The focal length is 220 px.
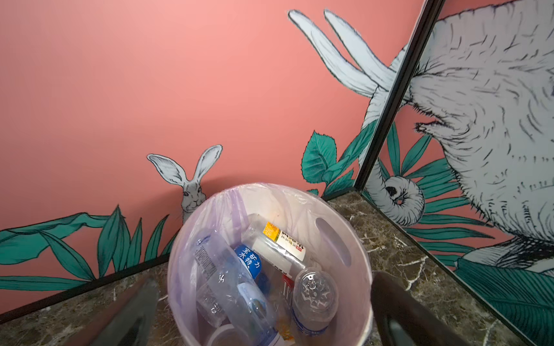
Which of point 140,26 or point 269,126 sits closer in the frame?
point 140,26

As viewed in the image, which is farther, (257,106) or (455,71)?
(455,71)

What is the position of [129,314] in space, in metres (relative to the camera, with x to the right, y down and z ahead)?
(-0.051, 0.046, 0.074)

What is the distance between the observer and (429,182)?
28.77 inches

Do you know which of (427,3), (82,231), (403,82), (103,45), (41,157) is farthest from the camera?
(403,82)

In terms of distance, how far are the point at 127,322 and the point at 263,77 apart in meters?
0.49

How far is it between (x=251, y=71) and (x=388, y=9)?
15.54 inches

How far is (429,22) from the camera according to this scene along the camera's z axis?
23.87 inches

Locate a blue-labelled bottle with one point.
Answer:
[249,261]

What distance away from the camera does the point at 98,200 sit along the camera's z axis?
437mm

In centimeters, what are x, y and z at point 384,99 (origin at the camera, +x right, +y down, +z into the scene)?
(35.7, -23.2, 74.6)

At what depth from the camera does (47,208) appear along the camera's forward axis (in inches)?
15.50

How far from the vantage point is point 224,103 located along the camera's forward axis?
0.47 metres

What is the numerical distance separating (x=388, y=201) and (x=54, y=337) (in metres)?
1.00

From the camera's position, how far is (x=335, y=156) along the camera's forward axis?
790 millimetres

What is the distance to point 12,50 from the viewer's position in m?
0.27

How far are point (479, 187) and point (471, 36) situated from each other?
362mm

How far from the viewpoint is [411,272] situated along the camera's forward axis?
2.158 feet

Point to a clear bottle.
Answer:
[315,292]
